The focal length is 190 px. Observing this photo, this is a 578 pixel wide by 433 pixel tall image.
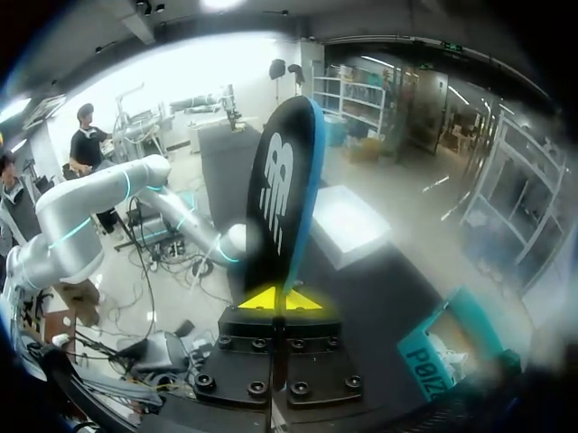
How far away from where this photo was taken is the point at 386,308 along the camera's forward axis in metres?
0.544

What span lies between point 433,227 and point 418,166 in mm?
2000

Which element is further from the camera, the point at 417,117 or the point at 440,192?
the point at 417,117

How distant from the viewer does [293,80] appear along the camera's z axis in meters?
3.852

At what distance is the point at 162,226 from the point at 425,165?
190.30 inches

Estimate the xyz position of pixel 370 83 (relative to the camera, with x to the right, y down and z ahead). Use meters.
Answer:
(1.584, -2.445, 2.536)

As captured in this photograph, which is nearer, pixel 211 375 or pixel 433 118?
pixel 211 375

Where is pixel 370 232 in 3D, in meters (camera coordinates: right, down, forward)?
(0.342, 0.053, 0.689)

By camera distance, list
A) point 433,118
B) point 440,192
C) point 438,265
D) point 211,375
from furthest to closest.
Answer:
point 433,118
point 440,192
point 438,265
point 211,375

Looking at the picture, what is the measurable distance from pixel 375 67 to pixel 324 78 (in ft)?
4.416

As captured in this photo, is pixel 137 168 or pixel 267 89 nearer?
pixel 137 168

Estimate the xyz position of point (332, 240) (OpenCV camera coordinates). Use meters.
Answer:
(0.178, 0.078, 0.666)

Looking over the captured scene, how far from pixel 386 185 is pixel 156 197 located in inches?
115.43

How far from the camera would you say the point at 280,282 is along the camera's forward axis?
102 mm

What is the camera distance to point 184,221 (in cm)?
58.2

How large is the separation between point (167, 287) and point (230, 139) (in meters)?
1.604

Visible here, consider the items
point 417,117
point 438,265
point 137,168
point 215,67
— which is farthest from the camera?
point 417,117

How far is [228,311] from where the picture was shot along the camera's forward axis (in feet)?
0.263

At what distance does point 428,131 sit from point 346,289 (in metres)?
5.411

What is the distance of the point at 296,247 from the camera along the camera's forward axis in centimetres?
9.0

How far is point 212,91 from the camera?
1150 millimetres

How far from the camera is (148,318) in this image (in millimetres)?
1150

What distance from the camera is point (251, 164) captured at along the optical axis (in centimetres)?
134.9
